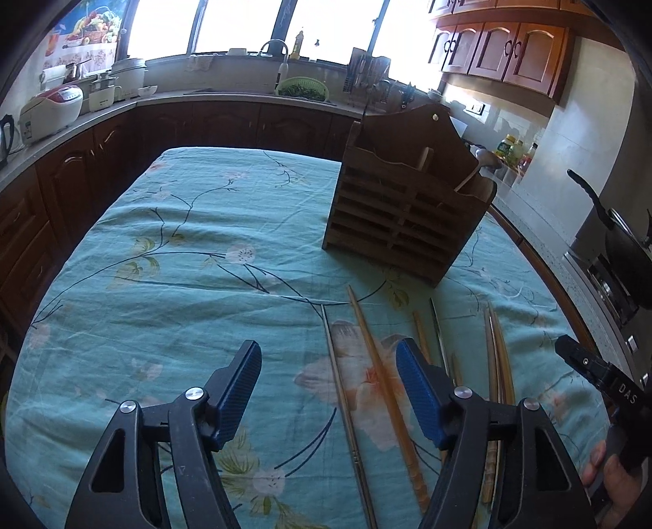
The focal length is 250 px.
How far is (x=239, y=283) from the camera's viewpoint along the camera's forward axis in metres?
0.222

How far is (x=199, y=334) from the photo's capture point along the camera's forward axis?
0.176 metres

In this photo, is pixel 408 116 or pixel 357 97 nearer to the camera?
pixel 408 116

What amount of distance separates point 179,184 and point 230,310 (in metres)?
0.257

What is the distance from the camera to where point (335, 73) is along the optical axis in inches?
51.62

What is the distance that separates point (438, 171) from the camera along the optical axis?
0.243m

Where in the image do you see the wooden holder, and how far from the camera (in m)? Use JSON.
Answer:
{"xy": [403, 212], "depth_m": 0.236}

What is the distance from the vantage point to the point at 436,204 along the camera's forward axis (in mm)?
223

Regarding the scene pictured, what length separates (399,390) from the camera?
184 mm

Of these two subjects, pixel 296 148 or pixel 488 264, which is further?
pixel 296 148

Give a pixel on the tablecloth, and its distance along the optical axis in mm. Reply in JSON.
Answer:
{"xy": [171, 260], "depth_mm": 218}

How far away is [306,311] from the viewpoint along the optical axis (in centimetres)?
21.9

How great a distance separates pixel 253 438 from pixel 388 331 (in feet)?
0.485

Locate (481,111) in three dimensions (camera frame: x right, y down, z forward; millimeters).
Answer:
(1042, -1145, 1209)

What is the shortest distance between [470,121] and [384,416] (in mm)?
1966

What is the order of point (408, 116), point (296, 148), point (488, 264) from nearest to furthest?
point (408, 116) < point (488, 264) < point (296, 148)

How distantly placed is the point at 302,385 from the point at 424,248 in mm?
185

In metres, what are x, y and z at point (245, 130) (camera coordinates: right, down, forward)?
(-0.420, -0.742, 1.061)

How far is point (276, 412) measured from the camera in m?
0.152
